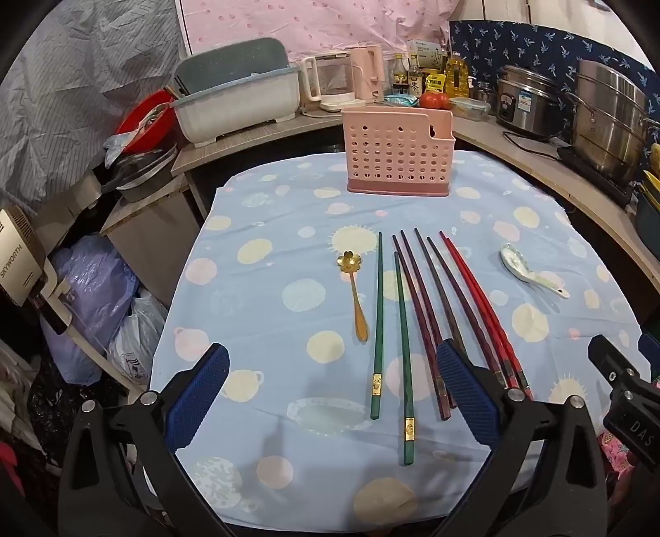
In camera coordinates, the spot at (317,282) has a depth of 295 mm.
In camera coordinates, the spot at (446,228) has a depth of 342 mm.
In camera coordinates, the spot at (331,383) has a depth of 208 mm.
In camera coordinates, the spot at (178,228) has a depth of 713 mm.
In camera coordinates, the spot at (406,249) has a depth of 317 mm.
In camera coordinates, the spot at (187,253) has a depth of 784 mm.
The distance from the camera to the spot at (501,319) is 226 mm.
